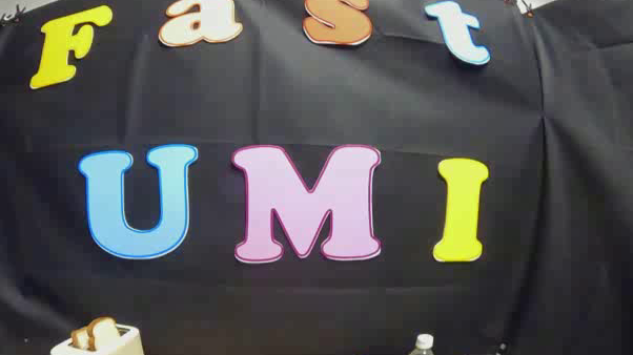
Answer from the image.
**Question:** So how far away from us is point (129, 130) in this picture, in millimeters?
**Answer:** 825

**Question:** So how far away from us is point (169, 336) in this picture, in millimeters?
**Answer:** 761

**Question:** So how far away from us is point (220, 131) in this picture, in millimeters?
**Answer:** 856

**Question:** So how far away from us is point (397, 140) in this picture, in millimeters?
**Answer:** 921

**Question:** So how far away from us is point (444, 126) in this picture, in millimeters?
**Answer:** 951

**Question:** So how far away from us is point (28, 165) in this picture, in millimeters?
**Answer:** 772

**Question:** I want to know how far point (92, 190) is from the camera. Report lengths in millimeters.
**Answer:** 787

